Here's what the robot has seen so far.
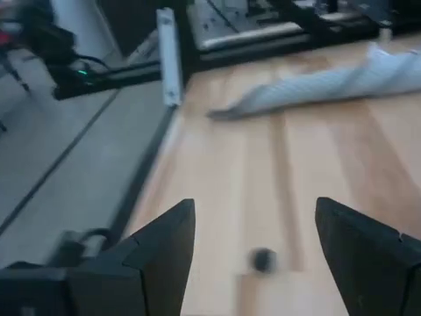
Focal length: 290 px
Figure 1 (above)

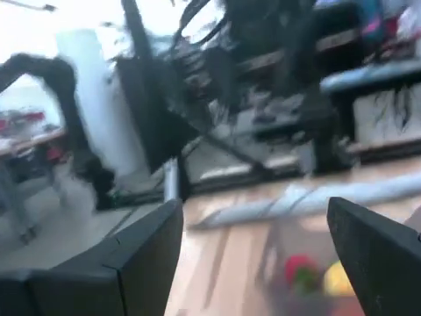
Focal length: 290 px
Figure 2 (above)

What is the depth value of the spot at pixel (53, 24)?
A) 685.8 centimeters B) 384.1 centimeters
B
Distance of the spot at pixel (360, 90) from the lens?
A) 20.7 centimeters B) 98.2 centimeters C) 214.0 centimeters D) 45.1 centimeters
B
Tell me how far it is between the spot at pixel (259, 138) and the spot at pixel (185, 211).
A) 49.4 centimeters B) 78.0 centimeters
A
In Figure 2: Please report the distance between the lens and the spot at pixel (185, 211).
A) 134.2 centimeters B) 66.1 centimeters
B
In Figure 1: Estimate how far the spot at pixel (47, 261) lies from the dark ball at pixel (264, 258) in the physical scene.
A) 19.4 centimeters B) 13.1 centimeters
B
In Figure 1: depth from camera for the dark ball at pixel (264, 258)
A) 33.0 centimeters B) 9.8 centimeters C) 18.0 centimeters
C
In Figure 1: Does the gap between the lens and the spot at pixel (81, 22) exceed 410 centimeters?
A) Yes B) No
B
